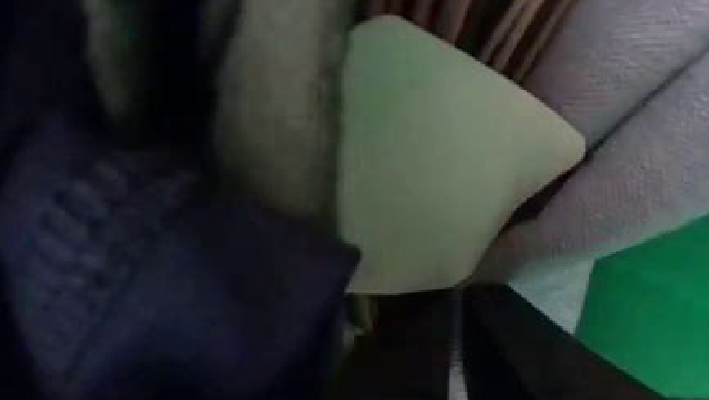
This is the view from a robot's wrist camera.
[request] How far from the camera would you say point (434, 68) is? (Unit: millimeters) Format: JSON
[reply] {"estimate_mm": 85}
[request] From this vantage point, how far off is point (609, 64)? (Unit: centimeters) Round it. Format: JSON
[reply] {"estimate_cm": 9}
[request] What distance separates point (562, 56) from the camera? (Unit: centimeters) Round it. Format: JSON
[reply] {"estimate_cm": 9}
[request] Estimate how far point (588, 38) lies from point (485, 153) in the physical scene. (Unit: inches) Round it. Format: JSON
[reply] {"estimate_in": 1}
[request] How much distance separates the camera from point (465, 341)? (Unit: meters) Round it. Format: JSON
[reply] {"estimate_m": 0.09}
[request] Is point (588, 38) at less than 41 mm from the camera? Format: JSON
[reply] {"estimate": false}
